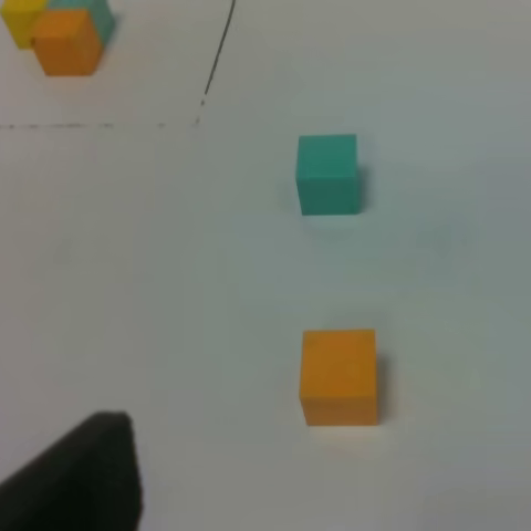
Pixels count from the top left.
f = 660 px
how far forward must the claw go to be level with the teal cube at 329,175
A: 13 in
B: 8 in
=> A: 13 in
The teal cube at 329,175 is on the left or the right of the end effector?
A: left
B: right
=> A: left
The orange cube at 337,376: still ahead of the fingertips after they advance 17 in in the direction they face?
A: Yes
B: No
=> B: No
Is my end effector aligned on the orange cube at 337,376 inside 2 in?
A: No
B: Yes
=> A: No
